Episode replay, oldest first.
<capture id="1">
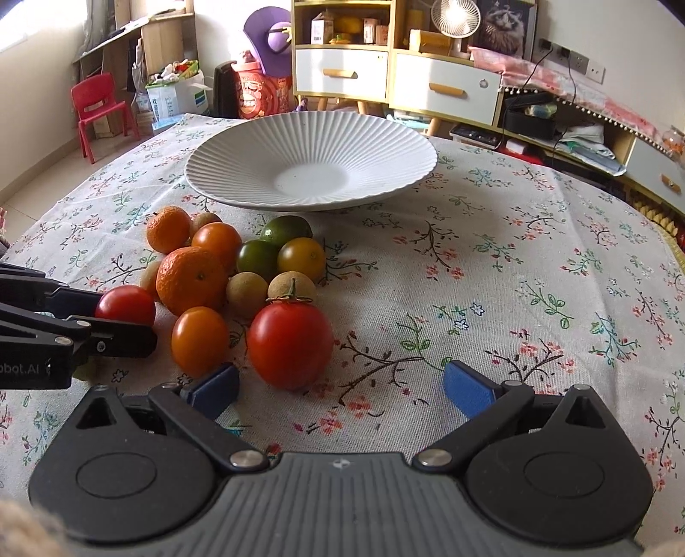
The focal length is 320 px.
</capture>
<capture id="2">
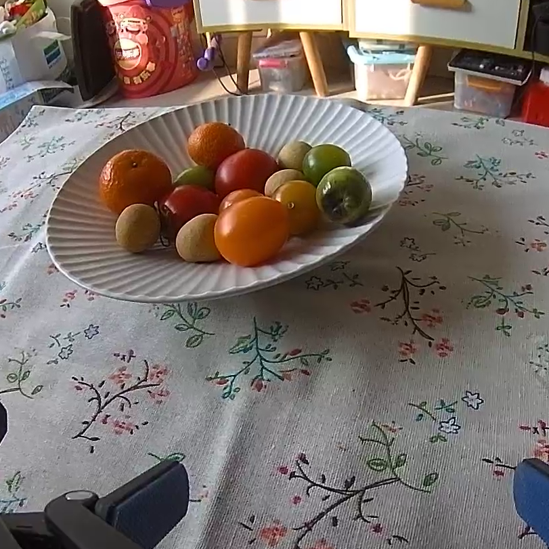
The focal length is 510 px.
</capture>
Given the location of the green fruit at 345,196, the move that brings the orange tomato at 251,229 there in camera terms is 4.3 centimetres right, 1.6 centimetres up and 0.3 centimetres forward.
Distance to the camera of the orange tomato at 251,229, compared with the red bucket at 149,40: closer.
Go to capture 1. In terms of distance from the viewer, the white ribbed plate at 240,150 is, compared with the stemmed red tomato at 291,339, farther.
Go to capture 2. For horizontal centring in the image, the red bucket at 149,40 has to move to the right.
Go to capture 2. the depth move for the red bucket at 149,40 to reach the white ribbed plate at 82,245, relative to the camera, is closer
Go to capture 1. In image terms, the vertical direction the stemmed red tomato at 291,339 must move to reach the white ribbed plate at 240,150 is up.
